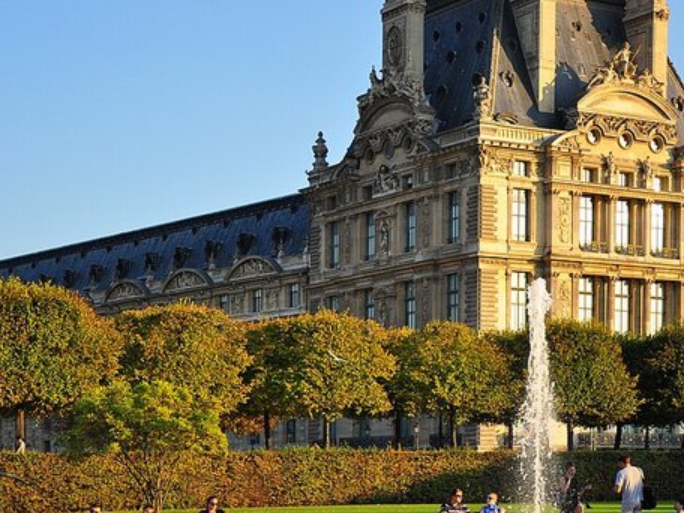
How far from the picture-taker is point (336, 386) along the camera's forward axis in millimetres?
73623

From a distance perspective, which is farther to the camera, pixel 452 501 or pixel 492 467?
pixel 492 467

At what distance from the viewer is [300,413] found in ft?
245

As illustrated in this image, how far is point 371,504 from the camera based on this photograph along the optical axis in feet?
214

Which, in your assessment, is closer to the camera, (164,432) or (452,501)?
(452,501)

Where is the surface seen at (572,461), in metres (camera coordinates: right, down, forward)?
(8.18, 7.27, 69.40)

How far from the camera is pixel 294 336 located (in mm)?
74894

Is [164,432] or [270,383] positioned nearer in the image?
[164,432]

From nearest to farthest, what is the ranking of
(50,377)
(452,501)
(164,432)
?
(452,501) → (164,432) → (50,377)

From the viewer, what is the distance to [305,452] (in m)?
64.5

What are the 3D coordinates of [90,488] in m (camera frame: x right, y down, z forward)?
(-7.71, 7.11, 60.30)

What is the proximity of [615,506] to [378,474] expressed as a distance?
861 centimetres

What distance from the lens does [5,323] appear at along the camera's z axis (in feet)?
233

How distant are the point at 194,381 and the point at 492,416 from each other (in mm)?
12350

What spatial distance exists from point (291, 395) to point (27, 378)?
9.93 m

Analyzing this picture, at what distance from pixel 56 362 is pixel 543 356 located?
22.2m

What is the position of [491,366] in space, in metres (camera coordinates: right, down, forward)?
(5.75, 4.25, 75.37)

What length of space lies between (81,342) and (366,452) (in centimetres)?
1186

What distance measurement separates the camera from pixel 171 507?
60500mm

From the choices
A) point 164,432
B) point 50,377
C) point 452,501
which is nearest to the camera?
point 452,501

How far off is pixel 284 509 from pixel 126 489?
4977mm

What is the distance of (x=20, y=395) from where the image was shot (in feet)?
230

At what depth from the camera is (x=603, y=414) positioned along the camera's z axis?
7653 centimetres
